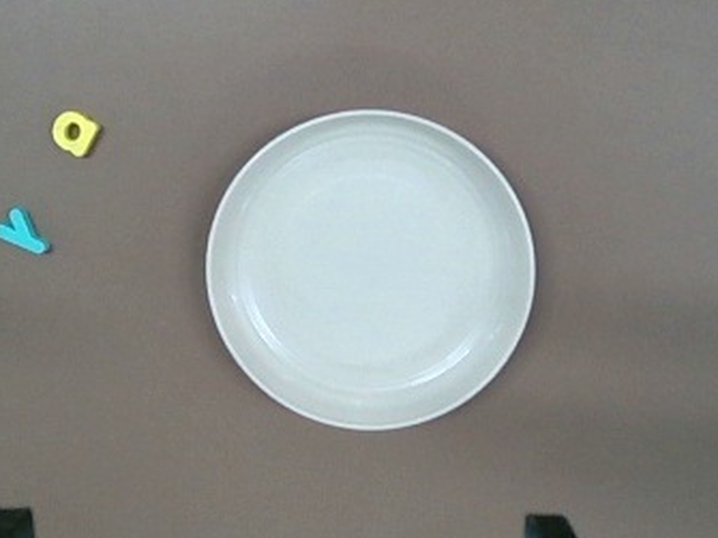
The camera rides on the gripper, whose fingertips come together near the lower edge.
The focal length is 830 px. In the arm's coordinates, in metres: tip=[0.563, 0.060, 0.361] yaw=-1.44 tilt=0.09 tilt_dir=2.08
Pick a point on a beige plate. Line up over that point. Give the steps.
Beige plate: pixel (371, 269)
Going straight down, the gripper lands at: (365, 240)
Offset right in the image ~ 0.004 m
Offset up in the image ~ -0.019 m
Image right, in the arm's axes = (cos(yaw), sin(yaw)) = (cos(-1.44), sin(-1.44)) = (0.130, -0.991)
Image up, in the arm's axes = (-sin(yaw), cos(yaw)) = (0.991, 0.130)
Move = offset right * image right + offset up * image up = 0.004 * (0.130, -0.991) + (-0.019) * (0.991, 0.130) = (-0.018, -0.006) m
Goal = tip + move = (0.563, 0.060) + (-0.018, -0.006) = (0.545, 0.054) m
Length of the move = sqrt((-0.018)**2 + (-0.006)**2) = 0.019 m
Lined up to begin with (within 0.02 m)? 0.019 < 0.02, so yes
